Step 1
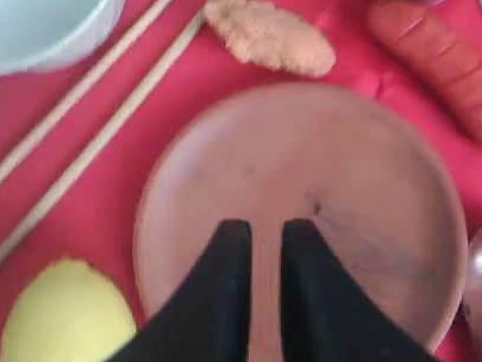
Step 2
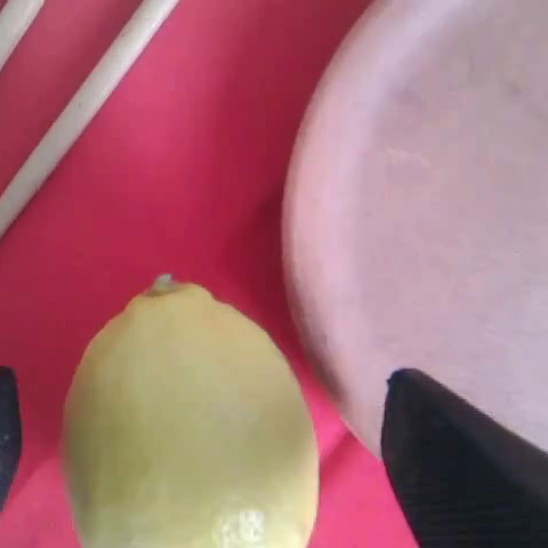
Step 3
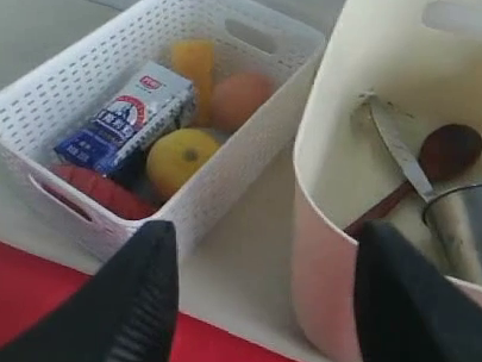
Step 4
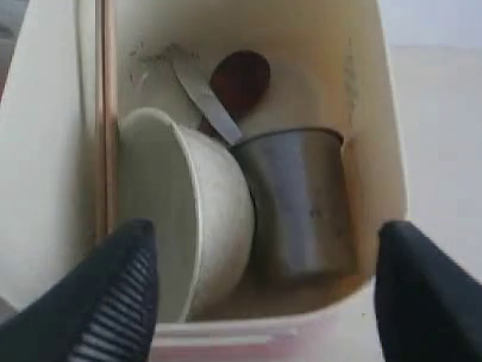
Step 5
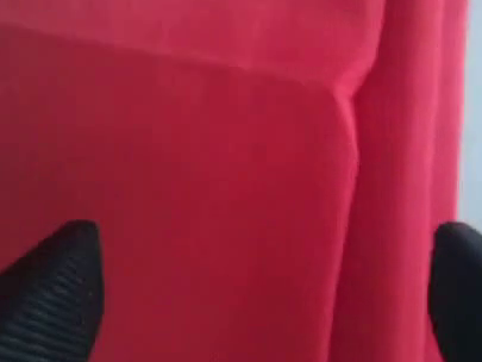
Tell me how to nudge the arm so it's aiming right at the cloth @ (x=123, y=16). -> 0.044 m left / 0.035 m up
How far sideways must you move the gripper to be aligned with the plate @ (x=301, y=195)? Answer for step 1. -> 0.019 m right
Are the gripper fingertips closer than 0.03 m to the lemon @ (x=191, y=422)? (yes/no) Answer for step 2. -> Yes
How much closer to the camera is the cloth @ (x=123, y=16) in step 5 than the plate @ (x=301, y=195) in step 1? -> 0.099 m
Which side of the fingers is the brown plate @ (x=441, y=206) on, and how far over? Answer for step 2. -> 0.058 m right
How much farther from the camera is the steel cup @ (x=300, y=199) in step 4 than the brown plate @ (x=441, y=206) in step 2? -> 0.181 m
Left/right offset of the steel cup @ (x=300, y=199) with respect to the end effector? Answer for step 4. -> 0.020 m right
